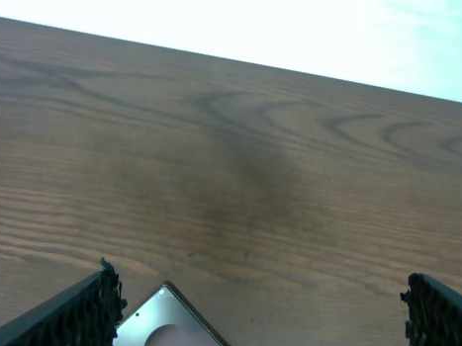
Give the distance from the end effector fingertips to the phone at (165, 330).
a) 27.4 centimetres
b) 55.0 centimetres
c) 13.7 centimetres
a)
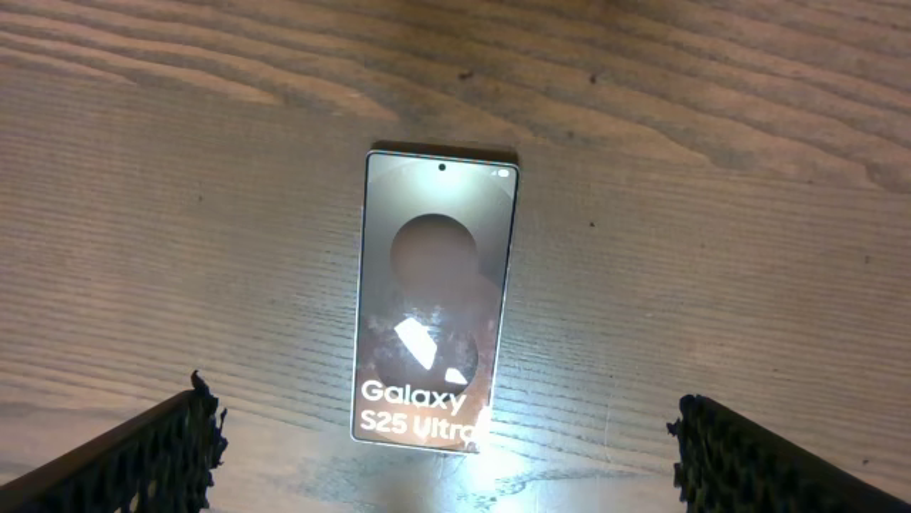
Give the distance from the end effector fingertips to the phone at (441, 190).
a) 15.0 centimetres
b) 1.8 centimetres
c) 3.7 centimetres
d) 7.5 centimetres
a)
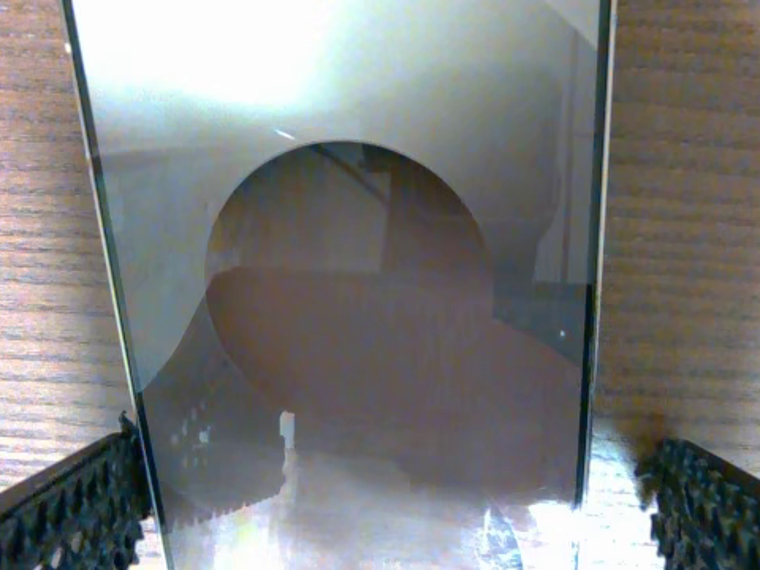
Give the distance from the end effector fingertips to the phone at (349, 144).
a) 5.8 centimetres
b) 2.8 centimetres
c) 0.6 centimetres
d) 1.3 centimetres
a)
